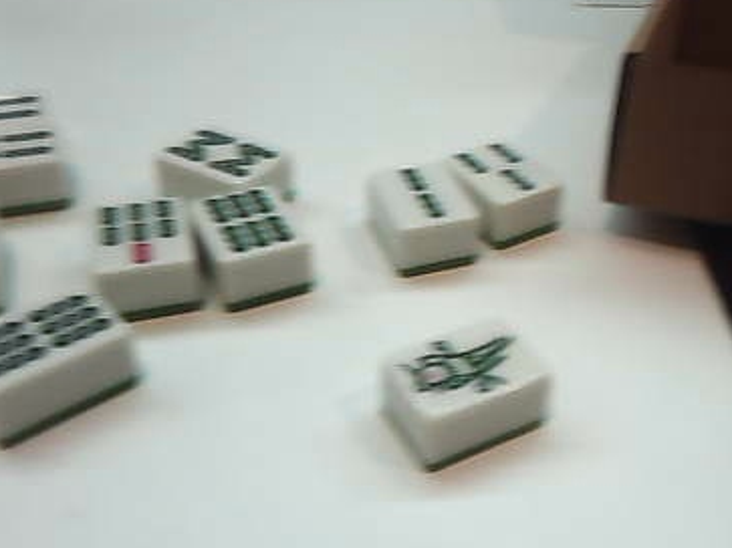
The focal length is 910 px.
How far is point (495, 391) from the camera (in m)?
0.27
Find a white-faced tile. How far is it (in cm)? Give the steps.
Position in the image: (468, 389)
Opposite edges: (389, 424), (537, 360)
Apparent size = √((537 − 389)² + (424 − 360)²) = 161 px
Actual size ≈ 4.9 cm
Distance from the camera = focal length × actual size / apparent size = 910 × 4.9 / 161 = 27.7 cm
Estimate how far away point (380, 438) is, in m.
0.28
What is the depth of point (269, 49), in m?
0.50
